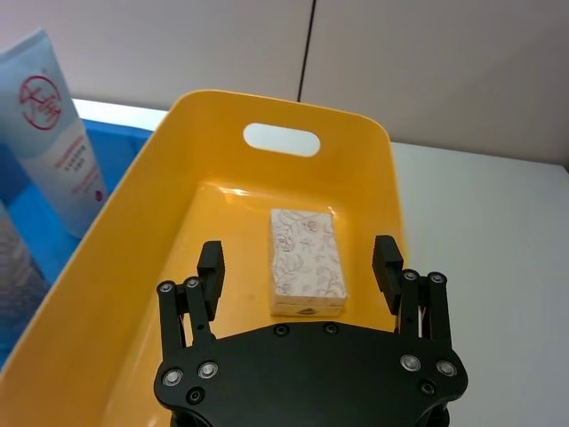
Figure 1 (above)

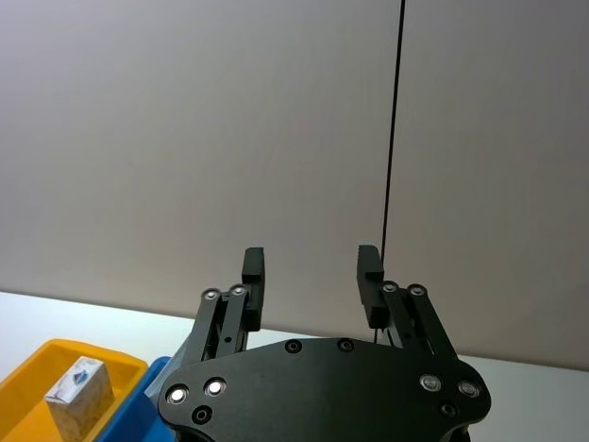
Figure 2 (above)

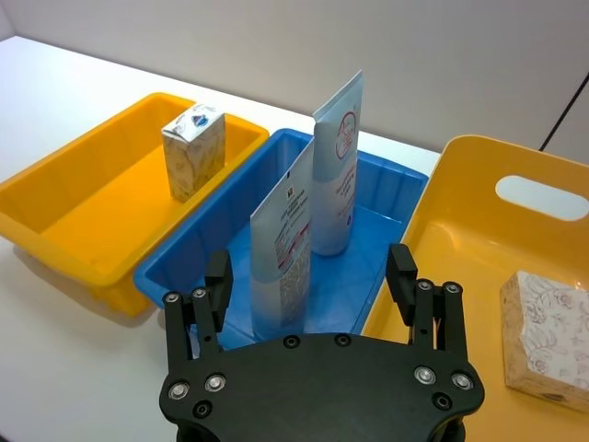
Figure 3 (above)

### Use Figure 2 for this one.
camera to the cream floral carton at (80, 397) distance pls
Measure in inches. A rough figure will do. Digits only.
17

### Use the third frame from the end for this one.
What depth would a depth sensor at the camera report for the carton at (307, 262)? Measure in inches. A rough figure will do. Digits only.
13

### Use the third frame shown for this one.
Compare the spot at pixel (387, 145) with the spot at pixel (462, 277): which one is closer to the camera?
spot at pixel (462, 277)

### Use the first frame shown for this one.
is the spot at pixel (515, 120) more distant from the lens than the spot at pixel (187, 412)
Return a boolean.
True

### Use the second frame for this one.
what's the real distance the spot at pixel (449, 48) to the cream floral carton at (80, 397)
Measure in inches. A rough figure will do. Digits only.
23

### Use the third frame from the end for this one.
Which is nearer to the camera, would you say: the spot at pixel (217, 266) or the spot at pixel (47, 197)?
spot at pixel (217, 266)

